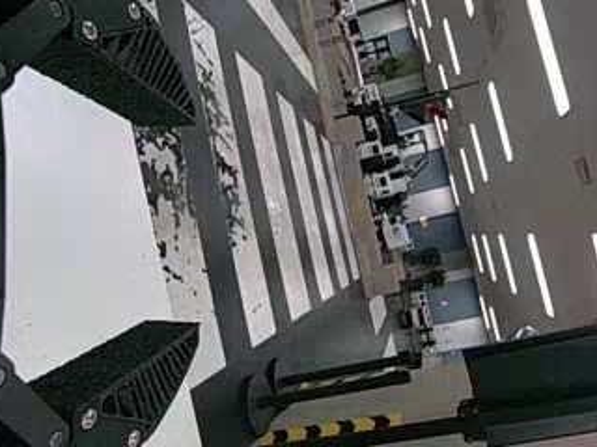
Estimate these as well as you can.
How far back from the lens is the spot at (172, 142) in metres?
2.18 m
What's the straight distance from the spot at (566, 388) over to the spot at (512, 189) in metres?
5.77 m
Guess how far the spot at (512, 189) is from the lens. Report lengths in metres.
6.25 m
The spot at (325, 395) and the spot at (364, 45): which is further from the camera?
The spot at (364, 45)
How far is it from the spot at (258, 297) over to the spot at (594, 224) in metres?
3.18 m
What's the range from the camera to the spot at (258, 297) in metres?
2.71 m
